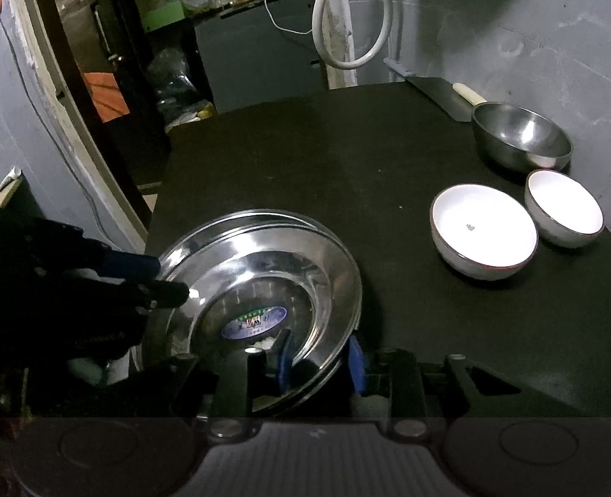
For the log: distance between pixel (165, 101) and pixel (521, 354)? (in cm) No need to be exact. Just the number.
172
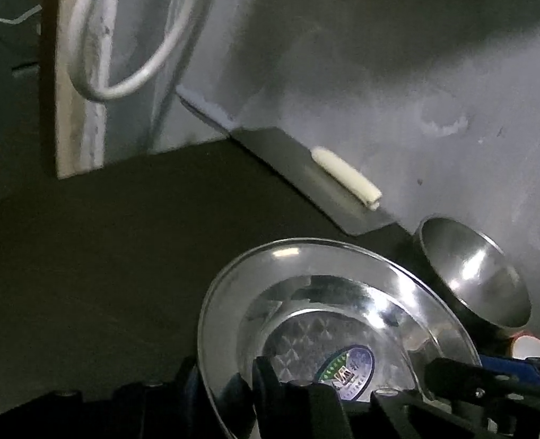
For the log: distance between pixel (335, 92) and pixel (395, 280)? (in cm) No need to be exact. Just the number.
26
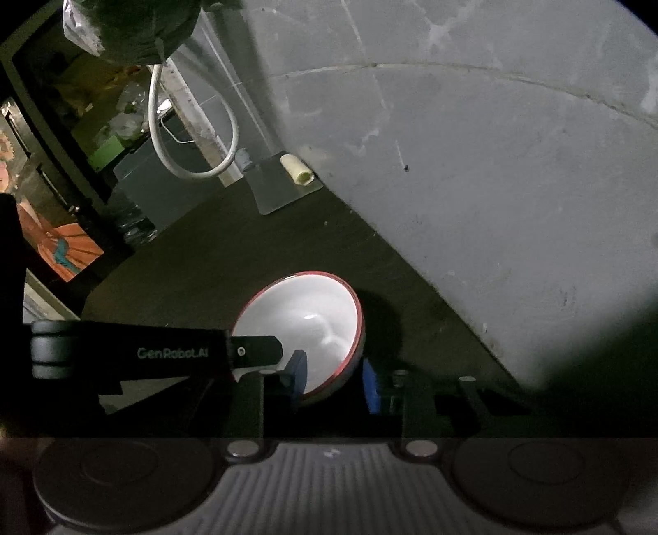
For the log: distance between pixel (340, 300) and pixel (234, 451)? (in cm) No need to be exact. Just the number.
12
